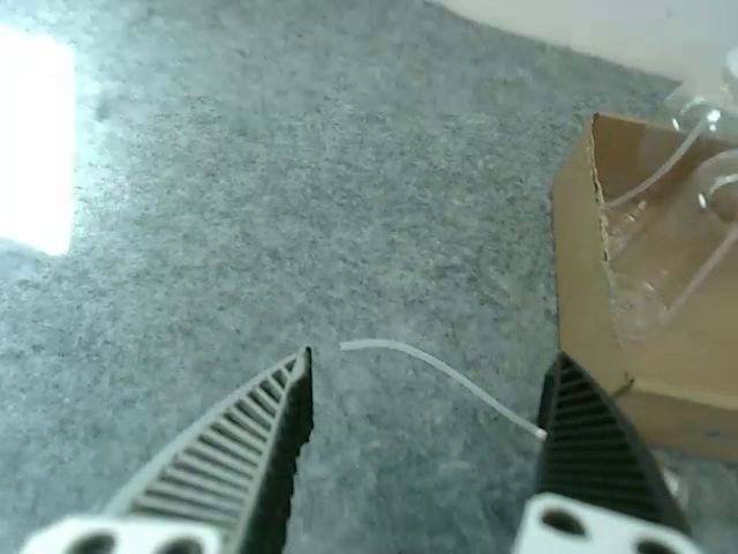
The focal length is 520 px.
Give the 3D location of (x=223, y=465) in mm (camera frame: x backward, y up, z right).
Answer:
(-89, -31, -25)

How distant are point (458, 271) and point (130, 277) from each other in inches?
7.55

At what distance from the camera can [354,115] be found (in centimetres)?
39.0

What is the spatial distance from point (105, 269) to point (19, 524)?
5.26 inches

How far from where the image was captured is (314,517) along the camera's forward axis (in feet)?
0.78

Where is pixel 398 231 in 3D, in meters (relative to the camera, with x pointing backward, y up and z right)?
(-0.335, 0.032, 0.018)

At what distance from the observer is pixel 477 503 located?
245 mm

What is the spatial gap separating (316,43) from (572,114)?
8.51 inches

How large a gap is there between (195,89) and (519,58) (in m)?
0.27

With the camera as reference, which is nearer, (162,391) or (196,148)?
(162,391)

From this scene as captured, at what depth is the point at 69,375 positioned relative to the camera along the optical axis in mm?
259

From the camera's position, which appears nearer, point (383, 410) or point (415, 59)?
point (383, 410)

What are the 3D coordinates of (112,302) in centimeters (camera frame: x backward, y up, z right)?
(-28.5, -1.2, -14.0)

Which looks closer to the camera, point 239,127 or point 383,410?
point 383,410

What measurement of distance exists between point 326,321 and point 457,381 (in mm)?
78

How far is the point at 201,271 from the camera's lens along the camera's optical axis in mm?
303

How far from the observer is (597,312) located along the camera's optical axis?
24.9cm

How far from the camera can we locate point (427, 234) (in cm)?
33.5

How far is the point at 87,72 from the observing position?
1.269 feet

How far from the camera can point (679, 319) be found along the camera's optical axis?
309mm

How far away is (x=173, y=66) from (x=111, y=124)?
0.07 meters
